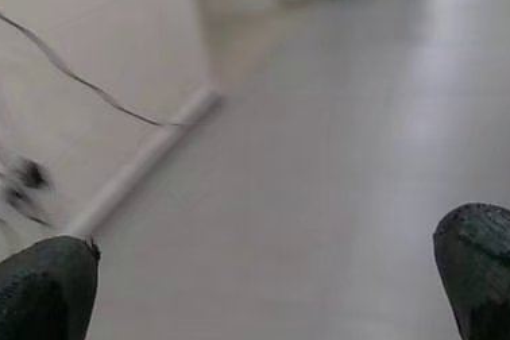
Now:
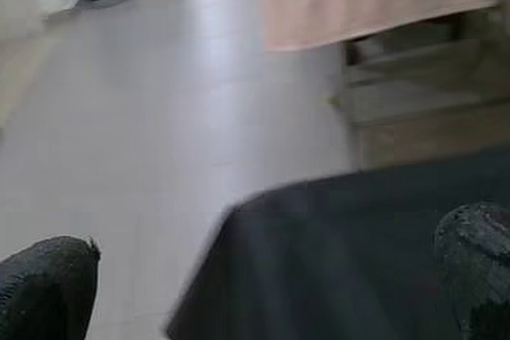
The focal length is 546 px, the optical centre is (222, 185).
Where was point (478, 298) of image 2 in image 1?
on the gripper
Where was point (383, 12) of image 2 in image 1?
out of view
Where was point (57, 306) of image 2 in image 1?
on the gripper
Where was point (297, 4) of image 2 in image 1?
out of view
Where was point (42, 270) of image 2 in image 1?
on the gripper
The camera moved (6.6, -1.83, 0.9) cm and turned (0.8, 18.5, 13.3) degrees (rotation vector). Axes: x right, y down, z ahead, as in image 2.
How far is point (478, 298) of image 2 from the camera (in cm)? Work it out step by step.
Same point in image 1: it moves with the camera, so can't triangulate
Depth ≈ 8.2 cm
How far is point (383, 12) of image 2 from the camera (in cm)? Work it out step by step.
Same point in image 1: out of view, so can't triangulate
Depth ≈ 79.2 cm
